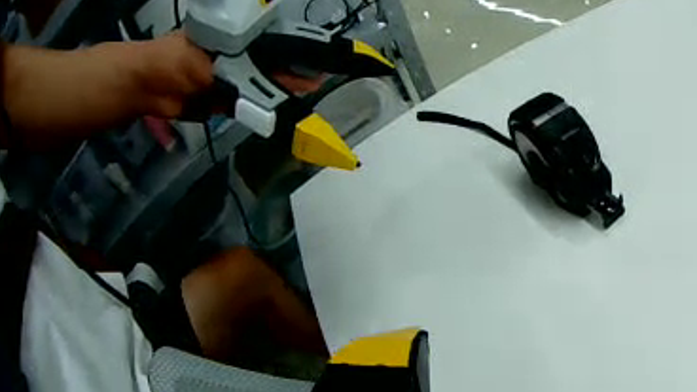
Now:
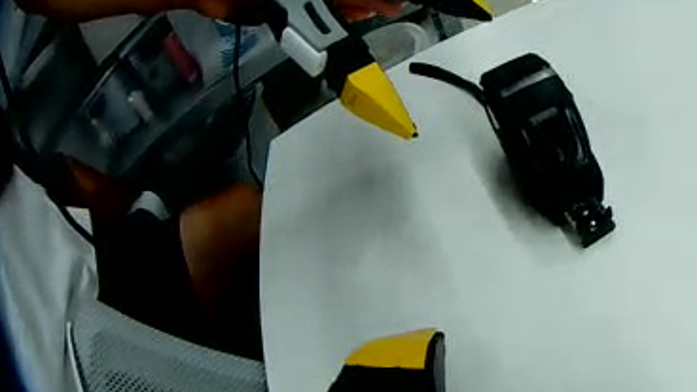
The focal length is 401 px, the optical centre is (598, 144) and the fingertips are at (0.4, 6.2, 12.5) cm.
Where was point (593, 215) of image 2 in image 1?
[608, 204]
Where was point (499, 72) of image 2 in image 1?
[524, 109]
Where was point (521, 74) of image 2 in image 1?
[545, 108]
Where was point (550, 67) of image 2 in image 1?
[564, 100]
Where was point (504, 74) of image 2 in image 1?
[530, 110]
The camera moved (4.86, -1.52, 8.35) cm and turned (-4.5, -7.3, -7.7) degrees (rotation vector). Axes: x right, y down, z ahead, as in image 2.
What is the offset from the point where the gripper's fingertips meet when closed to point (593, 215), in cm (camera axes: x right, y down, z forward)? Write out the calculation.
In image 1: (608, 204)
Lens distortion: small
Corrected for the turn = (608, 204) rotated by (4.5, 7.3, 7.7) degrees = (653, 177)
Disparity in x = 653 - 593 = 60 px
Pixels from centre = 653 - 598 = 55 px
Depth = (focal length * move right - pixels from centre * move ahead) / disparity = (401 * 4.86 - 55 * 8.35) / 60 = (1948.86 - 459.25) / 60 = 1489.61 / 60 = 24.8 cm
Right of the camera = (x - centre x) * depth / focal length = (593 - 598) * 24.8 / 401 = -0.3 cm
Down from the camera = (y - centre y) * depth / focal length = (215 - 144) * 24.8 / 401 = 4.4 cm
Offset = (right, down, depth) - fingertips = (-0.3, 4.4, 24.8) - (0.4, 6.2, 12.5) = (-0.7, -1.8, 12.3) cm
Between the fingers? no
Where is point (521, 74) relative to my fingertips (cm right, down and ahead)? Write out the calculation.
In image 1: (545, 108)
Lens distortion: small
Corrected for the turn = (545, 108) rotated by (4.5, 7.3, 7.7) degrees = (603, 73)
Disparity in x = 603 - 521 = 82 px
Pixels from centre = 603 - 598 = 5 px
Depth = (focal length * move right - pixels from centre * move ahead) / disparity = (401 * 4.86 - 5 * 8.35) / 82 = (1948.86 - 41.75) / 82 = 1907.11 / 82 = 23.3 cm
Right of the camera = (x - centre x) * depth / focal length = (521 - 598) * 23.3 / 401 = -4.5 cm
Down from the camera = (y - centre y) * depth / focal length = (74 - 144) * 23.3 / 401 = -4.1 cm
Offset = (right, down, depth) - fingertips = (-4.5, -4.1, 23.3) - (0.4, 6.2, 12.5) = (-4.9, -10.3, 10.8) cm
Between the fingers? no
